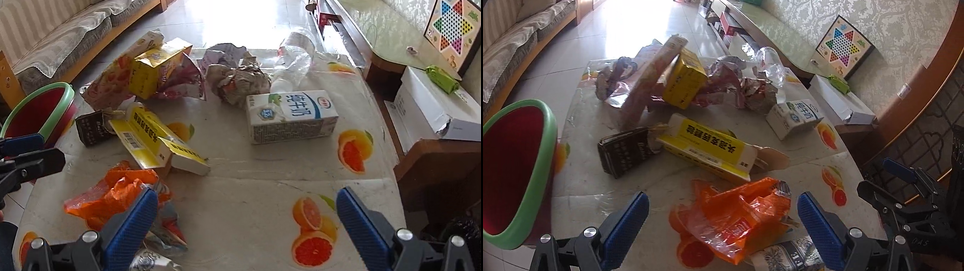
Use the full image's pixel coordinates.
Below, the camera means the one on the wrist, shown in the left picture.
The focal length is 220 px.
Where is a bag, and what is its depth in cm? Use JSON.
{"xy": [118, 192], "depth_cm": 17.1}
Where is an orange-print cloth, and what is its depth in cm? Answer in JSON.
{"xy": [267, 252], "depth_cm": 18.4}
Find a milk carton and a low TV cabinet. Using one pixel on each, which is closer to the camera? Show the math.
Milk carton: at (291, 118), depth ≈ 25.0 cm
Low TV cabinet: at (366, 25), depth ≈ 67.9 cm
Compare the depths: 25.0 < 67.9
Answer: milk carton
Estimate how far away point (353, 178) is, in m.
0.23
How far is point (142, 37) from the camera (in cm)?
29.3
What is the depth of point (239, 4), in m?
2.02
